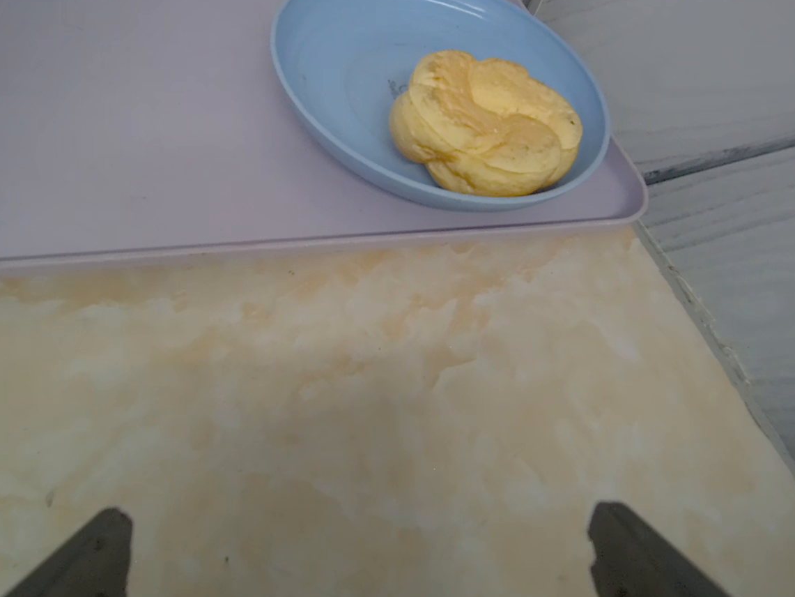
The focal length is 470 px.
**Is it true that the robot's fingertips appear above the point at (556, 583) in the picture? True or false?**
True

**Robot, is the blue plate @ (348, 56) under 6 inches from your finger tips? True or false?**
False

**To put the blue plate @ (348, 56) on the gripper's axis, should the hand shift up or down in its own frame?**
Up

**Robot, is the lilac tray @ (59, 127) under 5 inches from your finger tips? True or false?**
False

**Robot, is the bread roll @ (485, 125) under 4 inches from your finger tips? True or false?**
False

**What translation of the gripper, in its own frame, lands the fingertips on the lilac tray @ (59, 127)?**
Left: 5.4 inches; up: 1.5 inches; forward: 5.9 inches

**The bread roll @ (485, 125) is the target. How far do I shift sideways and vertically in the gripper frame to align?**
Right: 2.3 inches; up: 1.5 inches

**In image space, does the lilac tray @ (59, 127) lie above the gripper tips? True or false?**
True

